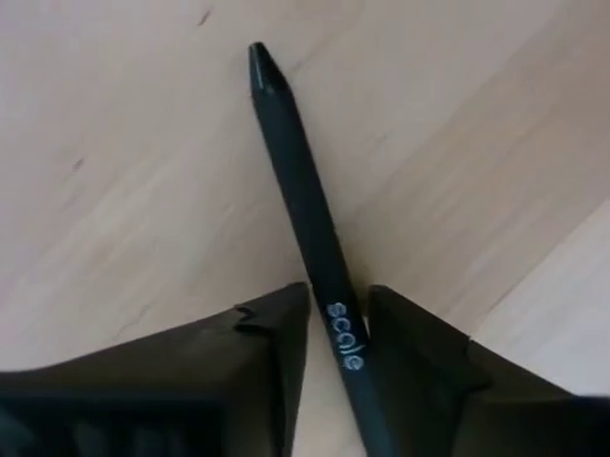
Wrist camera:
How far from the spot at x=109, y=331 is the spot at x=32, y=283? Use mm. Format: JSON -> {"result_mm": 21}
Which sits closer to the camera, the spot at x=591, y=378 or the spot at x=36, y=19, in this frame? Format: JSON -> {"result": "spot at x=36, y=19"}
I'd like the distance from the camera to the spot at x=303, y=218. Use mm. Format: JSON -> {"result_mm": 88}
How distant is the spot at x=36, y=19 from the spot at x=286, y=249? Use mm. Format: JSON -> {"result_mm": 71}
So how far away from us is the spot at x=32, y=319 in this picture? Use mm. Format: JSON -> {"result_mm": 91}
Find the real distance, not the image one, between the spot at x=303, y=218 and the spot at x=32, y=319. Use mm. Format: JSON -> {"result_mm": 66}
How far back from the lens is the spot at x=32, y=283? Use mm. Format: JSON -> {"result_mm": 90}
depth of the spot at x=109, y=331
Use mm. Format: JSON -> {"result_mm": 92}
